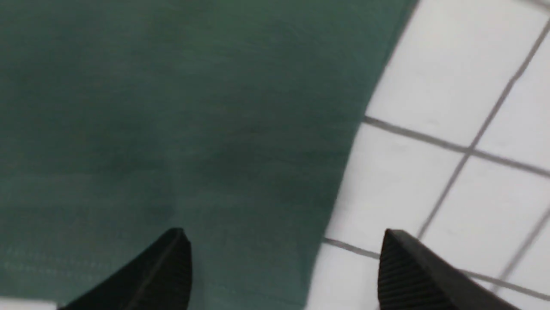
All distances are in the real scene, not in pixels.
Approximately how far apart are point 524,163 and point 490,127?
0.90 inches

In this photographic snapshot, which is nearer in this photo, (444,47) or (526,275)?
(444,47)

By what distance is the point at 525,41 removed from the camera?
0.441 ft

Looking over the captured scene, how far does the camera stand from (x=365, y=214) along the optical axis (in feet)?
0.525

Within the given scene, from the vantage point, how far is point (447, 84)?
0.456 ft

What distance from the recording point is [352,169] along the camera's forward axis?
15.1cm

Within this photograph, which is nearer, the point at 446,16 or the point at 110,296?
the point at 110,296

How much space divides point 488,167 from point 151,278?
0.432ft

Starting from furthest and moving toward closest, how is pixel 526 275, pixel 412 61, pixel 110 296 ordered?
pixel 526 275 → pixel 412 61 → pixel 110 296

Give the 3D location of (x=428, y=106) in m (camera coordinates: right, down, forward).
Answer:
(0.055, -0.019, 0.142)

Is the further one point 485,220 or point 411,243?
point 485,220

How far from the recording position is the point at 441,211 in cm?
16.1

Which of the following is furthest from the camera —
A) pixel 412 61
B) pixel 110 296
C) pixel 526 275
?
pixel 526 275

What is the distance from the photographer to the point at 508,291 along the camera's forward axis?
7.19 inches

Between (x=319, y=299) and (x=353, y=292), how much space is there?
0.053ft

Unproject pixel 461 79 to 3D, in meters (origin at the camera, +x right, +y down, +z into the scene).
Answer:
(0.066, -0.029, 0.139)

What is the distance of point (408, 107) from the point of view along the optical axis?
142mm

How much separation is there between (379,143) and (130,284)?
0.101 m

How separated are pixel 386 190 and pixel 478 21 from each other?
0.223 ft

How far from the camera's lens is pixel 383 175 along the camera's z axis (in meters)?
0.153

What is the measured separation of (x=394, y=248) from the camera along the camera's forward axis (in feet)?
0.346

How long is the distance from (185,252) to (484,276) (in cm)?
14.0

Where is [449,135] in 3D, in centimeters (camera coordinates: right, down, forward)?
(6.5, -0.9, 14.8)
